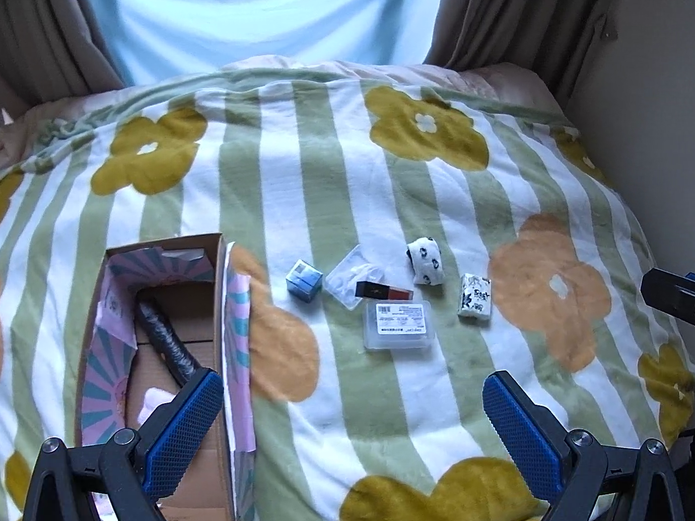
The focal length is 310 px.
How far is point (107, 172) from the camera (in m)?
0.425
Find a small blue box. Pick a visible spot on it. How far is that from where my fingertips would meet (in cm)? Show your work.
Where the fingertips would meet: at (354, 366), depth: about 13.1 cm
Small blue box: at (303, 281), depth: about 39.3 cm
Ahead = object depth - fingertip depth = 39.3 - 13.1 = 26.2 cm
Right of the fingertips: about -6.5 cm
Down from the fingertips: about -4.0 cm
Distance = sqrt(ahead^2 + right^2 + down^2) = sqrt(26.2^2 + (-6.5)^2 + (-4.0)^2) = 27.3 cm
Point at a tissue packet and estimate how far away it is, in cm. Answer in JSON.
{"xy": [475, 296], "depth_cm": 42.5}
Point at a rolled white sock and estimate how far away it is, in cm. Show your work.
Location: (426, 264)
Edge pixels: (420, 238), (431, 285)
Size in the image = sqrt((431 - 420)^2 + (285 - 238)^2) = 48 px
Actual size: about 6.9 cm
Distance from the camera = focal length * actual size / size in the image = 310 * 6.9 / 48 = 44.6 cm
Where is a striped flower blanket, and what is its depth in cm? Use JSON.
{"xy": [354, 188], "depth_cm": 47.6}
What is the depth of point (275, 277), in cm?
42.2
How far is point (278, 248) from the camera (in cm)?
43.7
